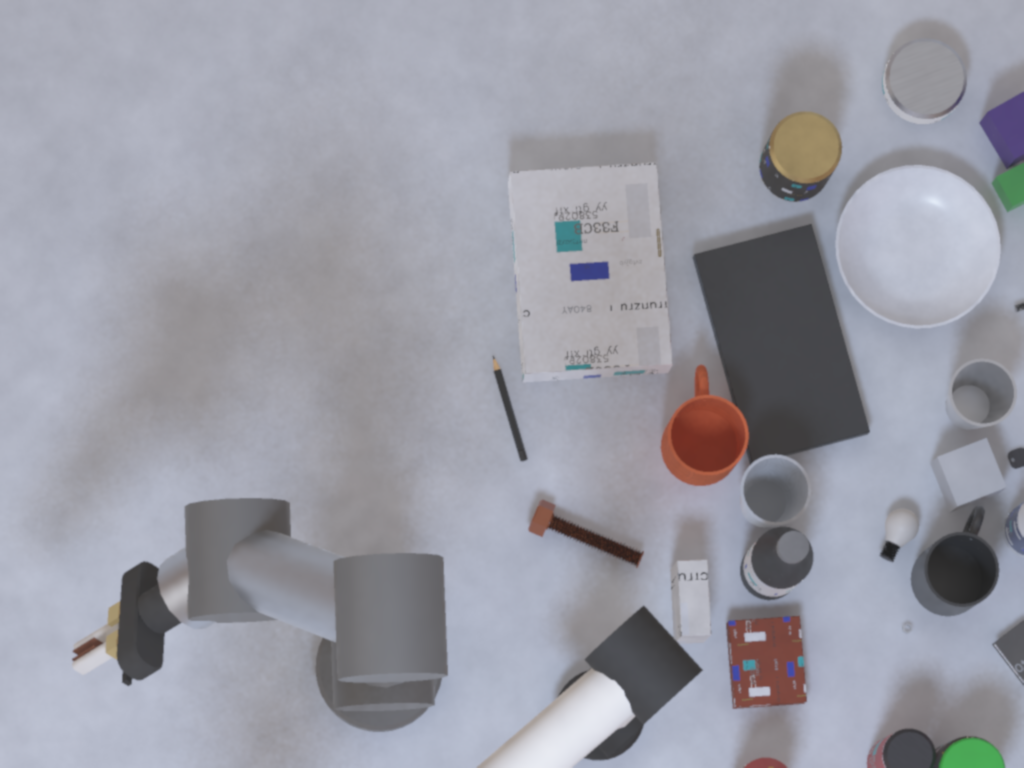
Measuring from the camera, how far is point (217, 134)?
4.546m

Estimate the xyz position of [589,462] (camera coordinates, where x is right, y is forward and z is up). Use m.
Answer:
(0.079, 4.514, -0.080)

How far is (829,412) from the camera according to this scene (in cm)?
451.0

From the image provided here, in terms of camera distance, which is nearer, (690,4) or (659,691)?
(659,691)

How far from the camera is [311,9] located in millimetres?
4569

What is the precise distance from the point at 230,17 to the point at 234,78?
0.211 ft

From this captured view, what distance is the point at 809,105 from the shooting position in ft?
15.022

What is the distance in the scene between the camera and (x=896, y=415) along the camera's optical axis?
14.881 feet

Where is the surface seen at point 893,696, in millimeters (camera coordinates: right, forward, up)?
(388, 4494, -318)

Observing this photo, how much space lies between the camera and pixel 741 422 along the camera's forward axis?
444.7 centimetres

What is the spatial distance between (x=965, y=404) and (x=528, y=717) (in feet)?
1.813

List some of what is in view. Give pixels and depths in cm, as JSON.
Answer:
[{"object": "bolt", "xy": [580, 534], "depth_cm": 448.1}, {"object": "box", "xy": [781, 343], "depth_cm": 451.8}]

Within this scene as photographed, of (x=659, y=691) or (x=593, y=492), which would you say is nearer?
(x=659, y=691)

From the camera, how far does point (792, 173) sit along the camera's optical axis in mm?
4455

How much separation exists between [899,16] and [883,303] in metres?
0.306

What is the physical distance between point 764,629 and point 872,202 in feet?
1.504

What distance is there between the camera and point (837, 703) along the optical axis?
14.731 ft
